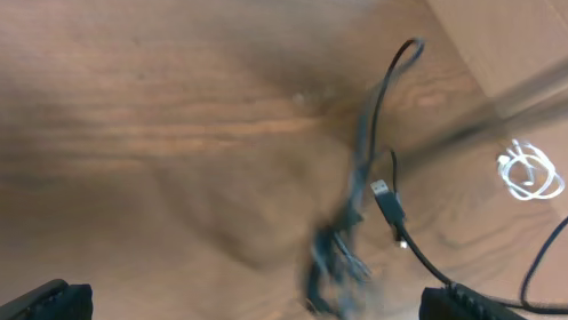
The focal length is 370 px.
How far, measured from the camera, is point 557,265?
65.7 cm

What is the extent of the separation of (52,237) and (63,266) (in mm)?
23

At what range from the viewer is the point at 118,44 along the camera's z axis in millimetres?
348

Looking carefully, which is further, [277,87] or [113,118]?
[277,87]

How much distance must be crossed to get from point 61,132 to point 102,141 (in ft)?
0.102

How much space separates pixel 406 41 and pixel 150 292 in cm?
63.2

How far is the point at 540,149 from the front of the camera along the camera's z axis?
752 mm

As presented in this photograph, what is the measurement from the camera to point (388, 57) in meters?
0.643

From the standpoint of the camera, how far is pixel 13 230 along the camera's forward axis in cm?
23.5

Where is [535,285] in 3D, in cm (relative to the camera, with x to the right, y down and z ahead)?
(38.8, 19.4, 58.9)

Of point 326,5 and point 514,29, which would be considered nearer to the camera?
point 326,5

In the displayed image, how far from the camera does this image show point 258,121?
0.408 m

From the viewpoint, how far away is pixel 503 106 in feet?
2.581

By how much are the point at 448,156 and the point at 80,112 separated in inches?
21.03

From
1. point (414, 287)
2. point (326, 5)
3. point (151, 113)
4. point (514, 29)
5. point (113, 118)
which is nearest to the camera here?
point (113, 118)

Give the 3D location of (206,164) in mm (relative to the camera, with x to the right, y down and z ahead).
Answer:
(-74, 4, 346)

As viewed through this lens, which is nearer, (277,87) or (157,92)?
(157,92)

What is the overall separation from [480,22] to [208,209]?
2.421 ft

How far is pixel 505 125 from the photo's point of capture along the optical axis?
791mm

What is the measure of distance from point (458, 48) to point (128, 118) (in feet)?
2.474

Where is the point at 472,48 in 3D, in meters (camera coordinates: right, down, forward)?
(0.394, -0.234, 0.813)

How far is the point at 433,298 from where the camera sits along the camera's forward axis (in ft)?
0.298

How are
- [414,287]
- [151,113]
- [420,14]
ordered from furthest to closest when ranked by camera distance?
[420,14]
[414,287]
[151,113]
